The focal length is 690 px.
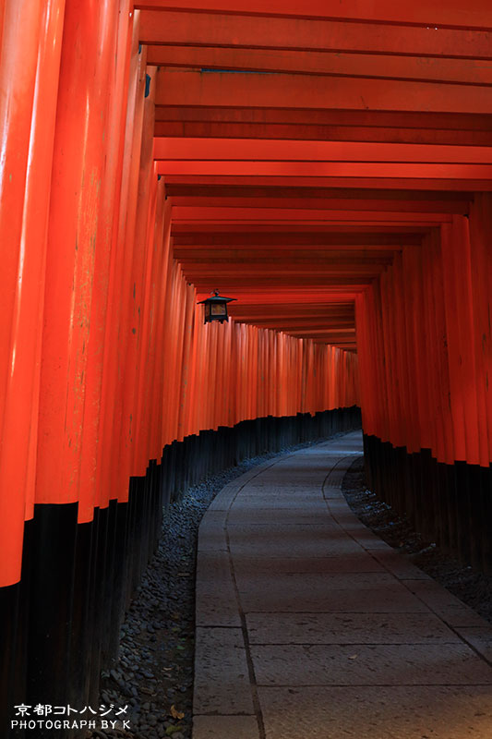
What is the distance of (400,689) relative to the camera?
11.8 ft

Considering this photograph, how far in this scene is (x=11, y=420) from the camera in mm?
2000

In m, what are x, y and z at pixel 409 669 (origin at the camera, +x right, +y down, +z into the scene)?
(0.92, 1.68, 3.87)

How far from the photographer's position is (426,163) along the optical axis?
578 cm

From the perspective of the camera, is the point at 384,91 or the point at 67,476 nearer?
the point at 67,476

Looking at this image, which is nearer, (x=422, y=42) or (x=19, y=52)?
(x=19, y=52)

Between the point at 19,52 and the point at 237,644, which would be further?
the point at 237,644

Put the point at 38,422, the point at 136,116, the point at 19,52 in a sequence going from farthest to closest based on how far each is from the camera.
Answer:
the point at 136,116
the point at 38,422
the point at 19,52

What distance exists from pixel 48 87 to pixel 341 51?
2.78 meters

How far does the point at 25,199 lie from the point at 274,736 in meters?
2.52

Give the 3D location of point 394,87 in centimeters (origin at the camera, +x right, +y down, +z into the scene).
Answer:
(110, -209, 512)

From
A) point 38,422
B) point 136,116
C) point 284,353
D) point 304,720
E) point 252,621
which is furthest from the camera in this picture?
point 284,353

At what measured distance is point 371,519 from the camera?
32.1ft

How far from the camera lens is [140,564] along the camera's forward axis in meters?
5.90

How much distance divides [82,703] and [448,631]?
2.64 meters

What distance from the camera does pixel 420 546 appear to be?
25.8 feet

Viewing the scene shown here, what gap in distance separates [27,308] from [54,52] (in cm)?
80

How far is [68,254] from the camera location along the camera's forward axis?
8.36 feet

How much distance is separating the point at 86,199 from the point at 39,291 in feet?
2.17

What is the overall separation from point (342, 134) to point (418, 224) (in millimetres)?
2206

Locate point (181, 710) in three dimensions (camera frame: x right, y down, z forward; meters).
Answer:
(-0.33, 1.75, 3.54)

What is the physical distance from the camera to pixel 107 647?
3.90 meters

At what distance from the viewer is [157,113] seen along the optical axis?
5.30 m
